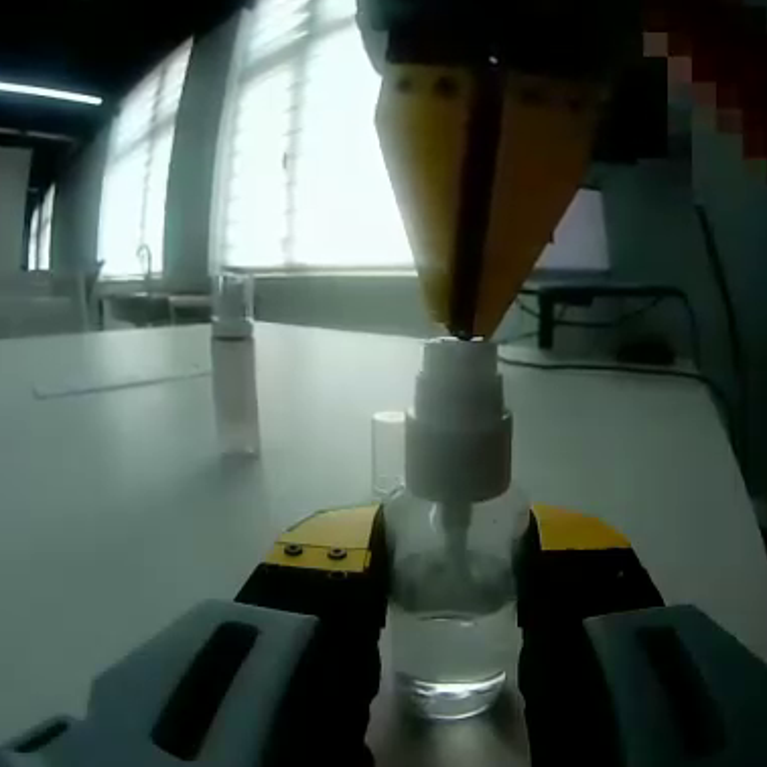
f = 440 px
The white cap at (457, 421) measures 2.1 cm across.
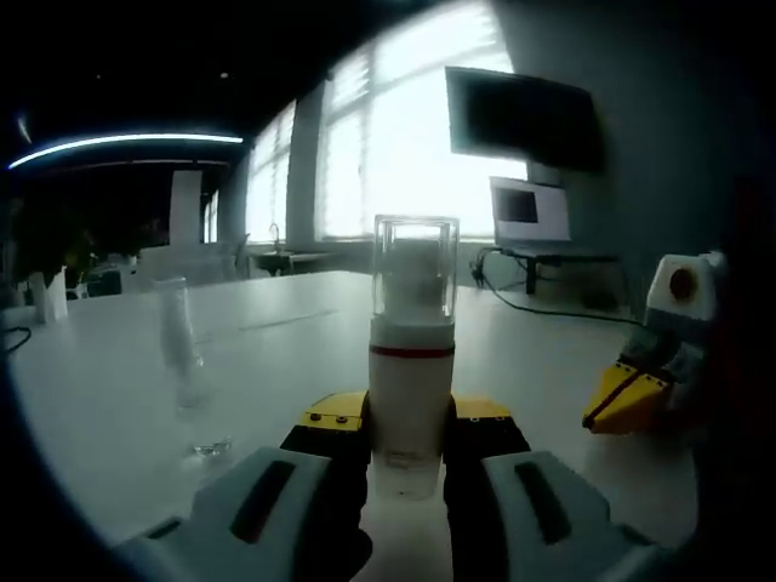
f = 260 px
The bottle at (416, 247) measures 2.8 cm across.
